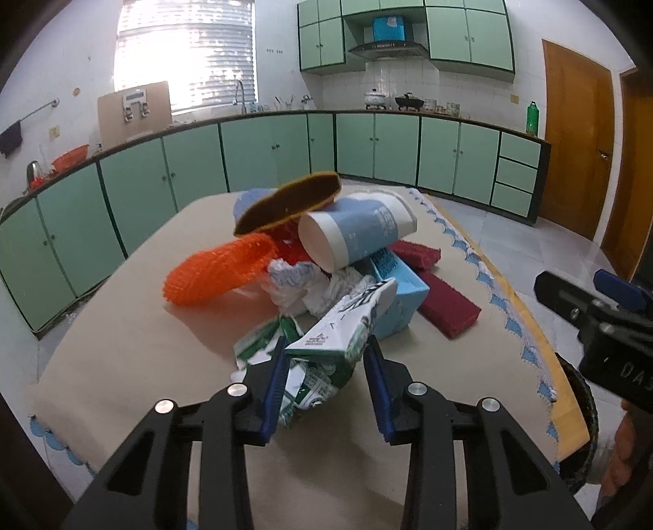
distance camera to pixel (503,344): 0.17 m.
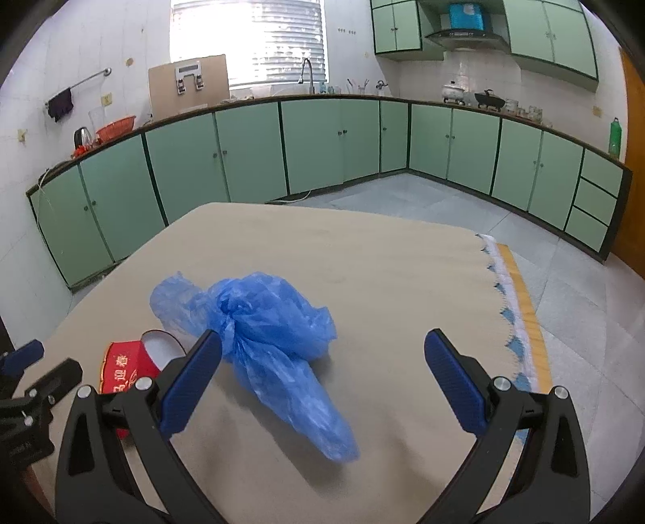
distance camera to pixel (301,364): 0.13 m.
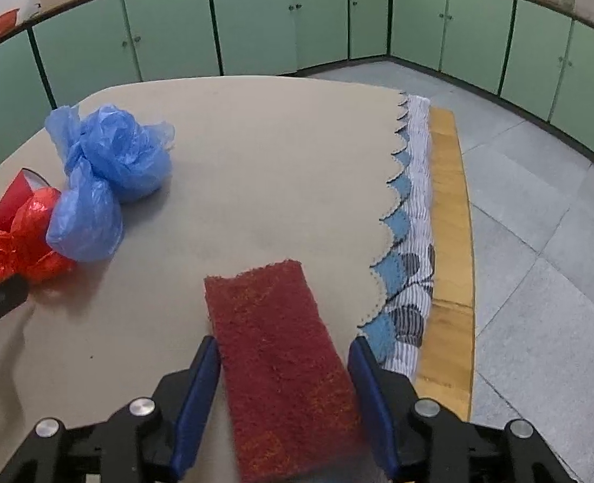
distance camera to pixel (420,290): 0.16 m.
